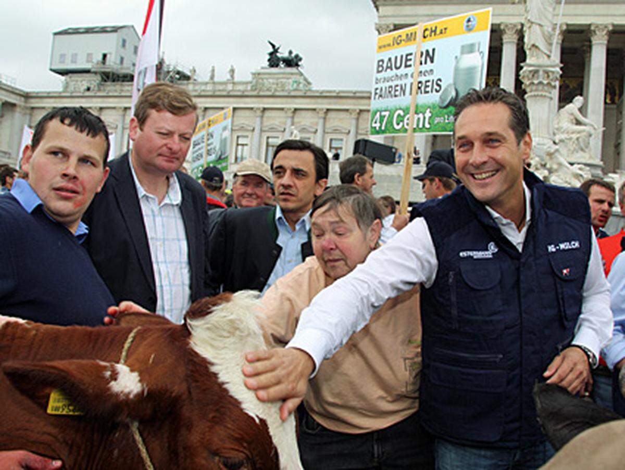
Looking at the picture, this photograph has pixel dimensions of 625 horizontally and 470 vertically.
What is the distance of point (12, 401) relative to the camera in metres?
1.33

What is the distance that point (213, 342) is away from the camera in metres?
1.42

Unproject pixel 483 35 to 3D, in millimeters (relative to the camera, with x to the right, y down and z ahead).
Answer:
(2116, -2474, 6664)

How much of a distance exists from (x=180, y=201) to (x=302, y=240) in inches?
39.6

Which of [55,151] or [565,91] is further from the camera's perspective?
[565,91]

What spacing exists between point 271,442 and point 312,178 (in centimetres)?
291

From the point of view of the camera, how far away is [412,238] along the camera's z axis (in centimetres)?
227

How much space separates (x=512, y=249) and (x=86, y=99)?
7141 cm

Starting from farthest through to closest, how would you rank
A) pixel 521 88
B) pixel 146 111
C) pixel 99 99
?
pixel 99 99 → pixel 521 88 → pixel 146 111

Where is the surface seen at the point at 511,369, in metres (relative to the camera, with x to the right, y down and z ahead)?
(0.82, 0.55, 2.21)

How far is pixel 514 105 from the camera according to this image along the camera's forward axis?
2.34 m

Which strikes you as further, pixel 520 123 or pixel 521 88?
pixel 521 88

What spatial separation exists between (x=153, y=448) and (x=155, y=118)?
2.33m

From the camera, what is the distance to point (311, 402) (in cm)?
260

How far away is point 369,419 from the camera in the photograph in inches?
98.3

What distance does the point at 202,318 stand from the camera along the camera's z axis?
1.44 meters

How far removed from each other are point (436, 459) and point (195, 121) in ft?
7.84

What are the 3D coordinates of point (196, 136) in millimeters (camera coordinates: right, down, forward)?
(-3595, -3056, 16641)

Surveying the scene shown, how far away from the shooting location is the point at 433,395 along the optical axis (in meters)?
2.30

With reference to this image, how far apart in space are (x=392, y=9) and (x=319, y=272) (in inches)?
1890

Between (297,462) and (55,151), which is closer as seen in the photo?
(297,462)

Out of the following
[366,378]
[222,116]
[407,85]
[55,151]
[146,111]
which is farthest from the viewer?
[222,116]

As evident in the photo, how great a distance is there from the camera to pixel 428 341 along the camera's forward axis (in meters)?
2.33
